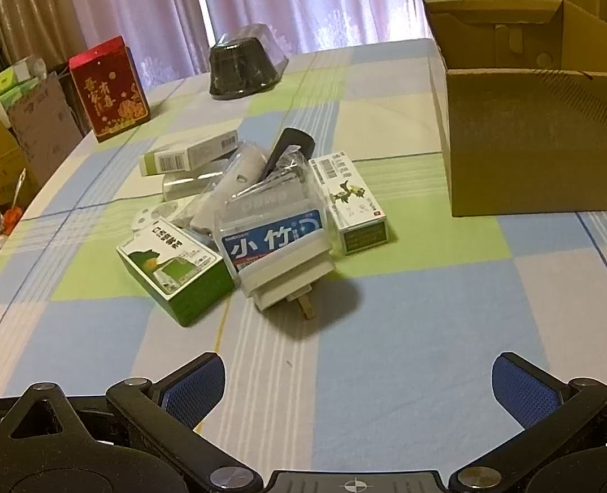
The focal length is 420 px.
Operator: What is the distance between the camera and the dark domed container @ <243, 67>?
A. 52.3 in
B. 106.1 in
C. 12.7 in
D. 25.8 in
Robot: D. 25.8 in
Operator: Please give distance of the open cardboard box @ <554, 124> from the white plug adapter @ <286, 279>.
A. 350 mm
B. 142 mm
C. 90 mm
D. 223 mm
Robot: D. 223 mm
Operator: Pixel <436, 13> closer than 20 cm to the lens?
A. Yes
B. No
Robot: B. No
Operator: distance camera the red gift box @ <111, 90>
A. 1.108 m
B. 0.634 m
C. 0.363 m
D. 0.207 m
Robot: B. 0.634 m
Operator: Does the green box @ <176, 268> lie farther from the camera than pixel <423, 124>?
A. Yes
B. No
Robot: B. No
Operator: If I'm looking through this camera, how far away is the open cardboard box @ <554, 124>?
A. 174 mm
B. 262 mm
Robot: B. 262 mm
